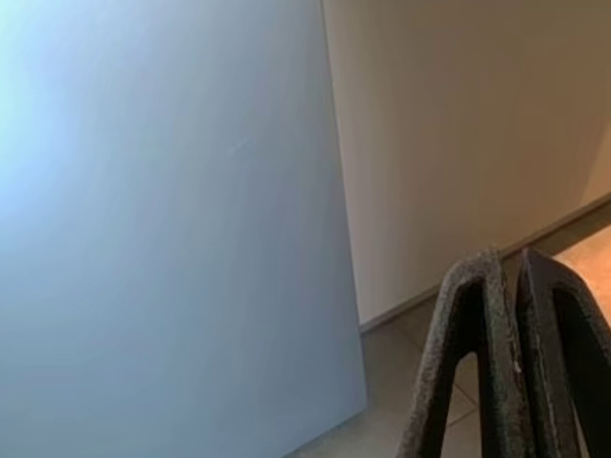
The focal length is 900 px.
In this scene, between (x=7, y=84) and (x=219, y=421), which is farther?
(x=219, y=421)

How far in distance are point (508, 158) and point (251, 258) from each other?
1.454 feet

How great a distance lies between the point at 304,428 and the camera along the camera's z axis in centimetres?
119.9

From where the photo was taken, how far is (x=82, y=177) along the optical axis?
85.1 cm

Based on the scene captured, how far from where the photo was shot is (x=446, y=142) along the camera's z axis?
117.2 cm

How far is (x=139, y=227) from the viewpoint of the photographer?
0.908 m

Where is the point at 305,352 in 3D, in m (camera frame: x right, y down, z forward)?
(0.001, 0.152, 1.123)

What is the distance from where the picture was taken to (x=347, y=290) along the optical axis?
1104mm

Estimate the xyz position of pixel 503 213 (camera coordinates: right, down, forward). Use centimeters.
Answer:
(29.0, -2.4, 131.3)

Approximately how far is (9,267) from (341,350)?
1.456ft

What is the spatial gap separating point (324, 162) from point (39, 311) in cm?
32.2

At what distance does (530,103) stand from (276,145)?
443mm

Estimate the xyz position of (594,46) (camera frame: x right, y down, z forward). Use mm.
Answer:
(399, -253, 1232)

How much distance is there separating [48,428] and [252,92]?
16.11 inches

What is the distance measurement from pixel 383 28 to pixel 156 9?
0.305m

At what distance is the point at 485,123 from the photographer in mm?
1192

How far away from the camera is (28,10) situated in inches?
29.76

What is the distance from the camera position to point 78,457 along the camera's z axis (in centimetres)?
102.1

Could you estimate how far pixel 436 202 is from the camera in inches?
48.19
